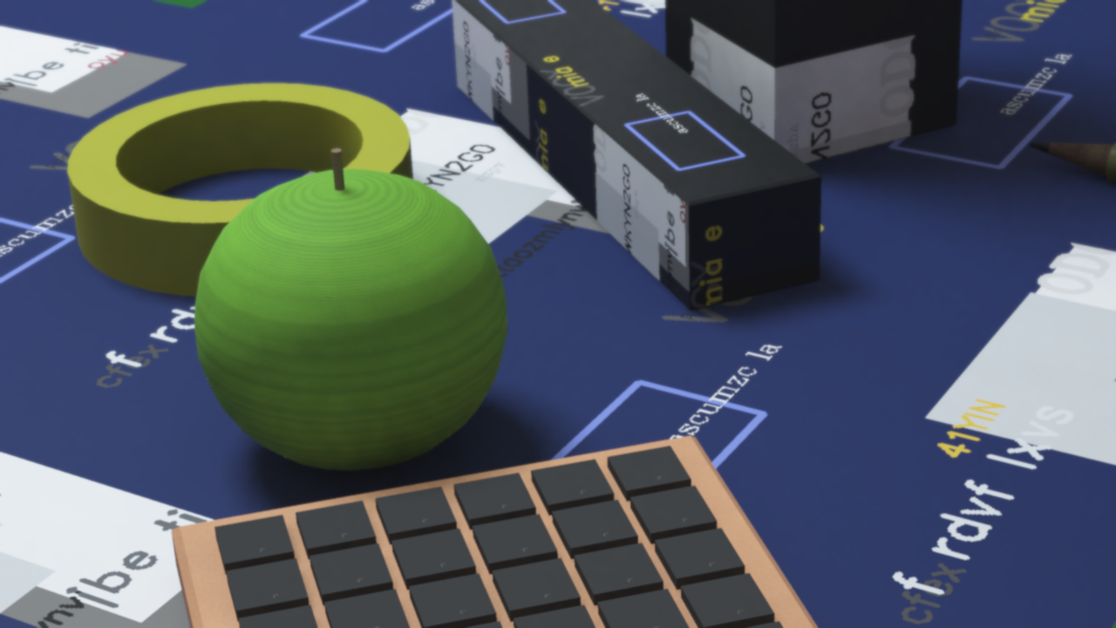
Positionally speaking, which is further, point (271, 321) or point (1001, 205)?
point (1001, 205)

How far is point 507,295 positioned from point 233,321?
0.435 ft

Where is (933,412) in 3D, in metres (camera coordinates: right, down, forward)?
(0.098, 0.026, 0.596)

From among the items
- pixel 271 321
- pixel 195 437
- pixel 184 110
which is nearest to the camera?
pixel 271 321

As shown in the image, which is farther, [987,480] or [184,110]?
[184,110]

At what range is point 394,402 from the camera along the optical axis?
547mm

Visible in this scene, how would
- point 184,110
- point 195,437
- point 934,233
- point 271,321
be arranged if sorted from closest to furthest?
point 271,321 → point 195,437 → point 934,233 → point 184,110

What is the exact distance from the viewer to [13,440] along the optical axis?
602 mm

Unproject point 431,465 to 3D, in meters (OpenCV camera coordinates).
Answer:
(-0.032, 0.039, 0.583)

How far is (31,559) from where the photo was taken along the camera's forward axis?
552mm

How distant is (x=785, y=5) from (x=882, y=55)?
4.4cm

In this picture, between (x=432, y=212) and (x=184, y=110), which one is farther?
(x=184, y=110)

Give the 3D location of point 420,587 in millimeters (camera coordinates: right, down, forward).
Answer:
(-30, 60, 506)

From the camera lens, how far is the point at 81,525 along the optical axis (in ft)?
1.85

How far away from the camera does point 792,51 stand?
0.71m

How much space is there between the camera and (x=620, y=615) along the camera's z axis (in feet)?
1.62

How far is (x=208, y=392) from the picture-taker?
62.0 cm

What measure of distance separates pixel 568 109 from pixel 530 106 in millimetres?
34

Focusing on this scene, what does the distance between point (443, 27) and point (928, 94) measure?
0.658ft

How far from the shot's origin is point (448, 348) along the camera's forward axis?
549mm

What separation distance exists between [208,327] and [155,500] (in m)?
0.05

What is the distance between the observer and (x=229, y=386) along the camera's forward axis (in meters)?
0.56

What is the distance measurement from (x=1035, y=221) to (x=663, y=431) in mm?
165
